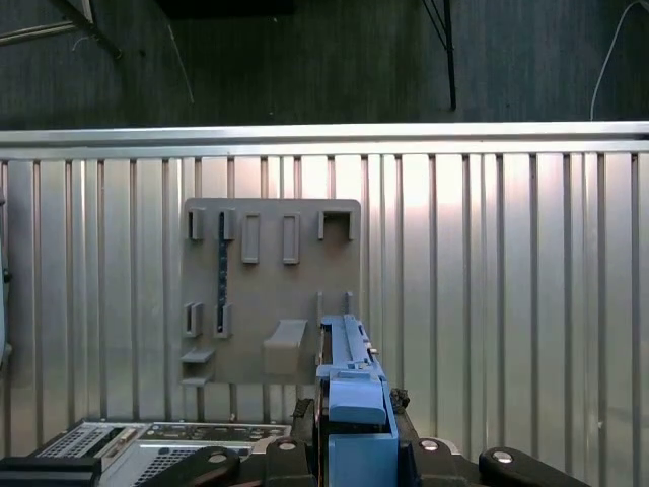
1. which is deeper the disk at (350, 397) or the spot at (93, 51)
Tell me briefly.
I think the spot at (93, 51).
2. What's the camera depth reading for the holder plate at (269, 255)? Tell me briefly.
Close to 46.3 cm.
3. The spot at (317, 88) or the spot at (411, 289): which one is nearer the camera? Tell me briefly.
That would be the spot at (411, 289).
4. Can you measure the spot at (77, 435) to the disk at (350, 397)? Tell me briefly.
Roughly 44.2 cm in a straight line.
5. Given the spot at (187, 365) and the spot at (124, 77), return the one closer to the camera. Tell me briefly.
That would be the spot at (187, 365).
6. Tell me which of the spot at (77, 435) and the spot at (278, 20) sits nearer to the lens. Tell me briefly.
Should be the spot at (77, 435).
7. Measure how far the holder plate at (269, 255) and the spot at (317, 88) are from each other. Tell me briefly.
roughly 96.9 cm
